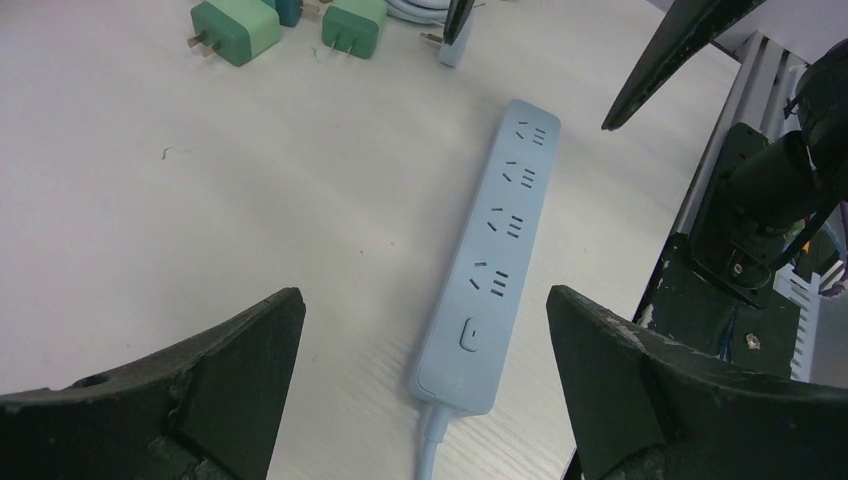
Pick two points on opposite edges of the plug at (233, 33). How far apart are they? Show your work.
Physical size ≈ 5.7 cm
Opposite edges: (195, 33), (280, 33)
Apparent size = 280 - 195 = 85 px
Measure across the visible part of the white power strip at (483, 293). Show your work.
Physical size ≈ 4.4 cm
Opposite edges: (446, 283), (518, 304)
Apparent size = √((518 - 446)² + (304 - 283)²) = 75 px
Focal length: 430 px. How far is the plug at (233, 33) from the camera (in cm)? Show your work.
Depth = focal length × physical size / apparent size = 430 × 5.7 / 85 = 28.8 cm
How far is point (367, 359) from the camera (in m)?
0.242
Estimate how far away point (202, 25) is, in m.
0.298
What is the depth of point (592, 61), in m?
0.421
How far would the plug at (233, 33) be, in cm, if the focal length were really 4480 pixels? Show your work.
Depth = focal length × physical size / apparent size = 4480 × 5.7 / 85 = 300.4 cm
